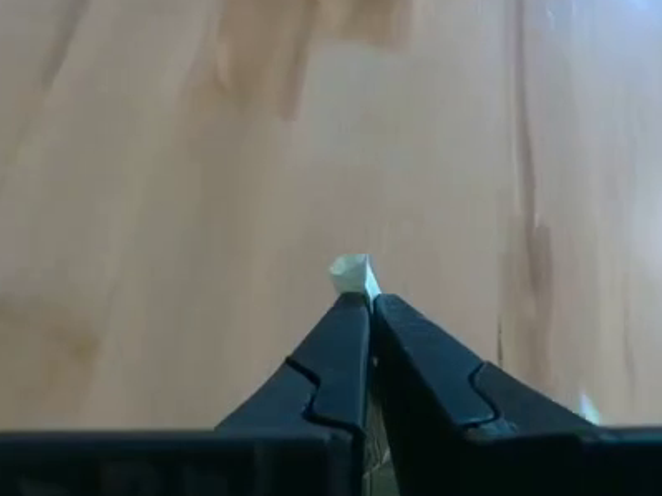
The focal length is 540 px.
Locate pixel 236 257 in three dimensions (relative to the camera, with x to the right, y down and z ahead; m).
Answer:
(-0.032, 0.003, 0.181)

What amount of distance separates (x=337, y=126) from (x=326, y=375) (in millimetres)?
154

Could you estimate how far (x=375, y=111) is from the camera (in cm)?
21.9

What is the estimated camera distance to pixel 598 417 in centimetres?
19.3

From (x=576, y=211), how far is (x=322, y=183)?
0.110 m

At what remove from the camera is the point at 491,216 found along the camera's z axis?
21.4cm

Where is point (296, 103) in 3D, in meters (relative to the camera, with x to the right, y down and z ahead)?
(-0.014, -0.057, 0.211)

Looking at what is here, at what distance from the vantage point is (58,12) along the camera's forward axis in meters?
0.198

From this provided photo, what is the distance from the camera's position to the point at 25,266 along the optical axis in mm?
163

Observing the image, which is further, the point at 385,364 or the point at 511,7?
the point at 511,7

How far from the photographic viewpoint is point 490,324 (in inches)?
7.73

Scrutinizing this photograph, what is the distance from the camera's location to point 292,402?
65mm

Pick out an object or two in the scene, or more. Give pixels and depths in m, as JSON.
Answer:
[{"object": "small pale packet", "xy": [354, 274], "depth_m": 0.108}]

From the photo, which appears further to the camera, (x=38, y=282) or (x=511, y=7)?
(x=511, y=7)

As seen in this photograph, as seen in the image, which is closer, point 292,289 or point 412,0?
point 292,289

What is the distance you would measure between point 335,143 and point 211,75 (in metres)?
0.054

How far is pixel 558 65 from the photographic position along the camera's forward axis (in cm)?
25.8

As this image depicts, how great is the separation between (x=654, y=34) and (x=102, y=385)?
317 millimetres
